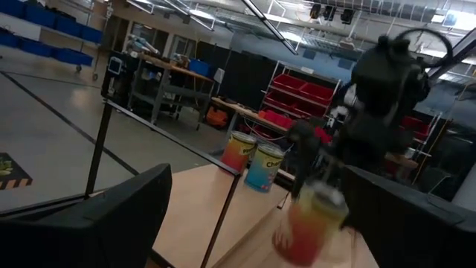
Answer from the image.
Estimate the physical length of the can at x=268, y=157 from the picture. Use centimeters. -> 11.1
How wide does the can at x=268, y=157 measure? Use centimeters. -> 6.0
